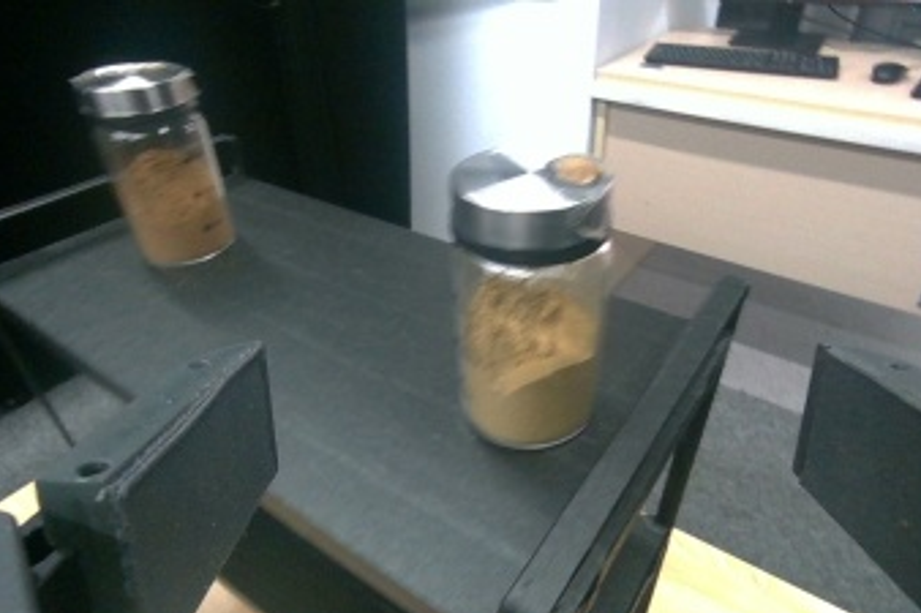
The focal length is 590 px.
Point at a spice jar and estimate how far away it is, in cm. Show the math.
Position in the image: (134, 96)
Opposite edges: (112, 176), (210, 144)
Apparent span = √((210 − 112)² + (176 − 144)²) = 103 px
Physical span ≈ 6.8 cm
Distance from the camera = focal length × physical span ÷ apparent span = 590 × 6.8 ÷ 103 = 39.0 cm
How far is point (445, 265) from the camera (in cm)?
42.9
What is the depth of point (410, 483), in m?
0.270
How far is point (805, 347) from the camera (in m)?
1.857
